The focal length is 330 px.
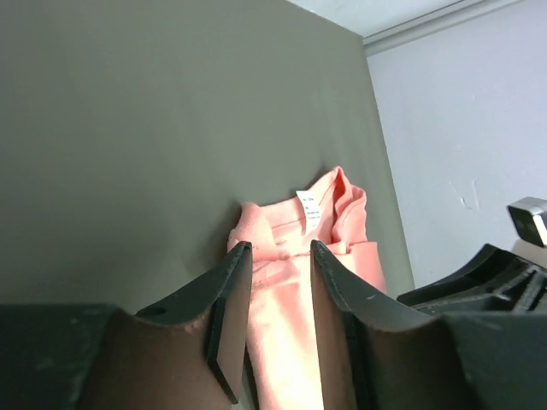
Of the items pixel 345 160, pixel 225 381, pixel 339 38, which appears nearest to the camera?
pixel 225 381

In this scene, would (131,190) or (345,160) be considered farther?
(345,160)

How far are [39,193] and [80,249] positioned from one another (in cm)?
2.3

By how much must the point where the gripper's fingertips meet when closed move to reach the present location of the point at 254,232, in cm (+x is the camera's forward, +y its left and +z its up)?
(3.8, 1.4, 0.4)

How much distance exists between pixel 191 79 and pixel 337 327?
154mm

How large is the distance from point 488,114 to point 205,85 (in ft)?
1.847

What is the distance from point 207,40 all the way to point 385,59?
510mm

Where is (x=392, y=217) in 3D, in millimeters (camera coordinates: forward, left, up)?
(579, -199, -20)

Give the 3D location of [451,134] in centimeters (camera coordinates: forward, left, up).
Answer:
(60.3, -31.6, 12.9)

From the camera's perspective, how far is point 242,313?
0.345 ft

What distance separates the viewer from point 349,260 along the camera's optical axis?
12.28 inches

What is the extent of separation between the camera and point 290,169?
263mm

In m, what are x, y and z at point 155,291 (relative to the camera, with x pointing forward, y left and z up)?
(0.140, 0.051, -0.036)

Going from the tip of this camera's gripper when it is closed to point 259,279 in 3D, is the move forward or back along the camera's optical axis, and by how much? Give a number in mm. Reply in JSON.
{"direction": "forward", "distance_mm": 31}

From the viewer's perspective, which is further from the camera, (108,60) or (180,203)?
(180,203)

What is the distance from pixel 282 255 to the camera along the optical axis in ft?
0.706

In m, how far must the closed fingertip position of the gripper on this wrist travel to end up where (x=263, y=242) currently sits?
0.045

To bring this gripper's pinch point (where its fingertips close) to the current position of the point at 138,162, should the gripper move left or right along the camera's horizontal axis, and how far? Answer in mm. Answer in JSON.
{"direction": "left", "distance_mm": 60}

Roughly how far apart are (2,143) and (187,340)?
0.310 feet

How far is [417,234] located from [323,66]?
45.2 centimetres

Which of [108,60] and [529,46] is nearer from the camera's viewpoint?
[108,60]

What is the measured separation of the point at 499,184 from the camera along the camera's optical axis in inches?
23.45

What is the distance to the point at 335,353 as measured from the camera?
0.227 ft

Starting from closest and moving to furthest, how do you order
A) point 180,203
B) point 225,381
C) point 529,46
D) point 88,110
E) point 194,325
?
point 194,325 → point 225,381 → point 88,110 → point 180,203 → point 529,46

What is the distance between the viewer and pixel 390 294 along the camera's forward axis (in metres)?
0.489

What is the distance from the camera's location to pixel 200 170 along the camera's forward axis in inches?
6.83

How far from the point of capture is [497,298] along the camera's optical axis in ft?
0.970
